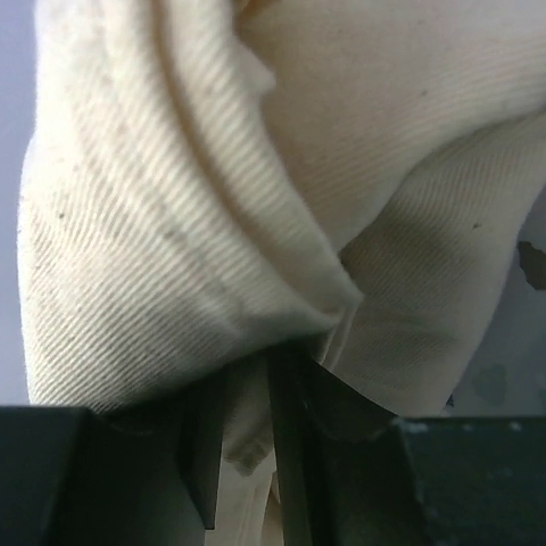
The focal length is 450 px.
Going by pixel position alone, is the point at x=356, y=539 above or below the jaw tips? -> below
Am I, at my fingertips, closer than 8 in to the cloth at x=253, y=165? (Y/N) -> Y
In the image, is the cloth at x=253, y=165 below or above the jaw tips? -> above
